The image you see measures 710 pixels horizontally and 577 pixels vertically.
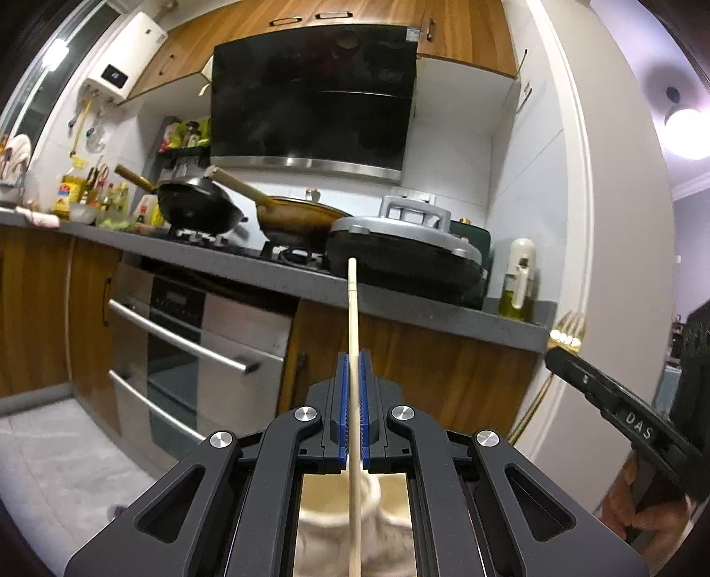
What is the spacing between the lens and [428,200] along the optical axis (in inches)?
37.99

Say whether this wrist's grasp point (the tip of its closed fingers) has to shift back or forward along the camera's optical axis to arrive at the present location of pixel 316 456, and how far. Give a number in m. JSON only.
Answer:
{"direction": "back", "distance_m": 0.065}

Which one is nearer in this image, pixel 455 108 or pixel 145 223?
pixel 455 108

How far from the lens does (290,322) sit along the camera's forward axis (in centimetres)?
46.7

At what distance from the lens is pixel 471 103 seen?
0.768 metres

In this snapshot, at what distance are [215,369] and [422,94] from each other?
1104 mm

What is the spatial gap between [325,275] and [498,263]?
1.848 ft

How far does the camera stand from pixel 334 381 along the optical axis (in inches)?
3.86

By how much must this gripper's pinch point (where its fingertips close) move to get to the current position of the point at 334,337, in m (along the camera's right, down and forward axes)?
(-0.035, 0.040, 0.323)

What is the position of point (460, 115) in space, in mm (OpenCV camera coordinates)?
(421, -709, 864)

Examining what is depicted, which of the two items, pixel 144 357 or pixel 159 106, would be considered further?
pixel 159 106

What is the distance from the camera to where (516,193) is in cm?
63.4

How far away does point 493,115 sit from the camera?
0.783 meters

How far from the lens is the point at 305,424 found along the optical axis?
0.244 ft

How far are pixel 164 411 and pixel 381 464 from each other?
0.720 metres

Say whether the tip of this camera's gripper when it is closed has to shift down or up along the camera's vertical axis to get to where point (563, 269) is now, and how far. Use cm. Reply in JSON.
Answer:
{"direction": "up", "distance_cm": 7.4}

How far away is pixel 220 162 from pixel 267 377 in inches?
42.33

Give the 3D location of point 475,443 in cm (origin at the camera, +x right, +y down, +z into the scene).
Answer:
(3.4, 4.2, 6.3)

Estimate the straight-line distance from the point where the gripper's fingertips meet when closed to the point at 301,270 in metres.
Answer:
0.326

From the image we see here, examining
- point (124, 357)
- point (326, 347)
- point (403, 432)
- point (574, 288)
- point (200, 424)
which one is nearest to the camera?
point (403, 432)

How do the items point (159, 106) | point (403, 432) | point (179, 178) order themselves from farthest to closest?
point (159, 106) → point (179, 178) → point (403, 432)

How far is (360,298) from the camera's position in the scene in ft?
1.376

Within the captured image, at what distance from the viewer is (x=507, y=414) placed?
1.317ft

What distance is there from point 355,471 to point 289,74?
116.3 centimetres

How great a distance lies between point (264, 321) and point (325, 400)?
1.374 feet

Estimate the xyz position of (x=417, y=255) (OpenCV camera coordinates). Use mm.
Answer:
(88, -52, 377)

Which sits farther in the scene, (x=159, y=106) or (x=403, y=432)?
(x=159, y=106)
